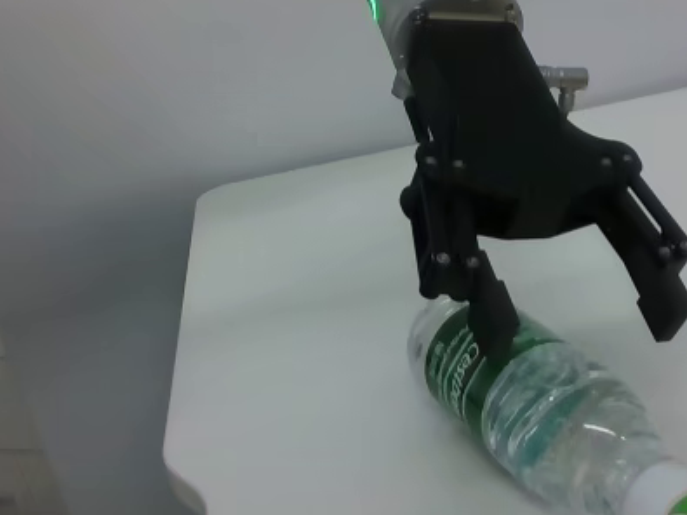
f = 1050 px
camera range to the spot at pixel 364,220: 0.774 m
the spot at pixel 39,94 z distance from camera: 0.855 m
range to the spot at pixel 183,251: 0.926 m
estimated depth of the spot at pixel 75,474: 1.027 m
depth reading for the spot at pixel 186,397: 0.590 m
the spot at pixel 204,47 observed depth: 0.852 m
viewer distance to the spot at pixel 16,418: 1.664 m
